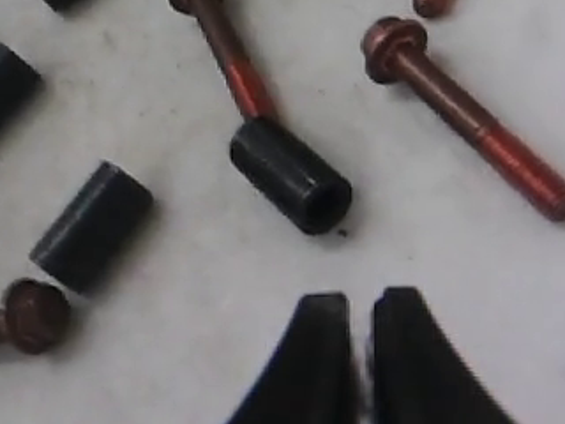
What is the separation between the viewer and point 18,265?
274 mm

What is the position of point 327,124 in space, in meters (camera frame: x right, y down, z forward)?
(0.013, -0.025, 0.247)

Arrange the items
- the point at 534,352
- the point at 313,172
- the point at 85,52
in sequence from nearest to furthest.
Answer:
the point at 534,352 < the point at 313,172 < the point at 85,52

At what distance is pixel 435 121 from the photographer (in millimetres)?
232

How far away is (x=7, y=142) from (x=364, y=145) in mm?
133

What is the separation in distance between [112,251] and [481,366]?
0.113 metres

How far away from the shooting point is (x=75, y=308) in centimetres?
25.7

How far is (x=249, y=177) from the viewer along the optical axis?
23.6cm

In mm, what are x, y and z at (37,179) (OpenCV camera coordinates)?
(-78, -11, 289)

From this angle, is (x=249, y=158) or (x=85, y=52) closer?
(x=249, y=158)

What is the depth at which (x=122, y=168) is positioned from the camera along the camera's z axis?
27.5cm

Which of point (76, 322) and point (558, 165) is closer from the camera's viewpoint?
point (558, 165)

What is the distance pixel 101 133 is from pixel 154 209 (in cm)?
4.1

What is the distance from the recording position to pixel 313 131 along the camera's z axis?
0.249m

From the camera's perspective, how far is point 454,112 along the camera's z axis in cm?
22.0

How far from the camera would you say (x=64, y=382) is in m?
0.246

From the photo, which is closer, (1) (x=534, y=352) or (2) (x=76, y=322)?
(1) (x=534, y=352)

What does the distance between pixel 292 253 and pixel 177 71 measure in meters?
0.086

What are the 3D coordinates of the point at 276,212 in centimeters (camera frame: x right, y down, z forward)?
(-0.2, 0.0, 24.1)

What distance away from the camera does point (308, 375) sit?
0.318 feet

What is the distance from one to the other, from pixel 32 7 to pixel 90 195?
0.118m

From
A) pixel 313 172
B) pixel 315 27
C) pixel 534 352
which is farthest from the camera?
pixel 315 27

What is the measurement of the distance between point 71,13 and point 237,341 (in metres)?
0.159
